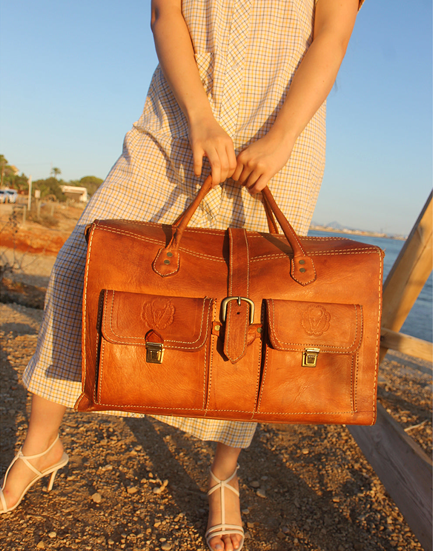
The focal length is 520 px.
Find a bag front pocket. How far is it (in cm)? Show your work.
Location: (153, 352)
Endpoints: (151, 411), (156, 296)
Size in the image = √((156 - 151)² + (411 - 296)²) = 115 px
Real size ≈ 19.2 cm
Depth = focal length × real size / size in the image = 520 × 19.2 / 115 = 86.8 cm
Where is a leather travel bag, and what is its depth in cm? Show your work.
Location: (229, 321)
Endpoints: (84, 310), (379, 334)
Size in the image = √((379 - 84)² + (334 - 310)²) = 296 px
Real size ≈ 50.8 cm
Depth = focal length × real size / size in the image = 520 × 50.8 / 296 = 89.2 cm
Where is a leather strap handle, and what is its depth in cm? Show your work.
Location: (270, 208)
Endpoints: (172, 234), (301, 244)
Size in the image = √((301 - 172)² + (244 - 234)²) = 129 px
Real size ≈ 22.7 cm
Depth = focal length × real size / size in the image = 520 × 22.7 / 129 = 91.5 cm
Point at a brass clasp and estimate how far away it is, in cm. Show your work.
Location: (238, 301)
Endpoints: (221, 305), (253, 307)
Size in the image = √((253 - 221)² + (307 - 305)²) = 32 px
Real size ≈ 5.5 cm
Depth = focal length × real size / size in the image = 520 × 5.5 / 32 = 89.4 cm
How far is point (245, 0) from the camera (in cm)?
106.4
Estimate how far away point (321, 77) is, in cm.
103.5
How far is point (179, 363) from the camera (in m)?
0.881
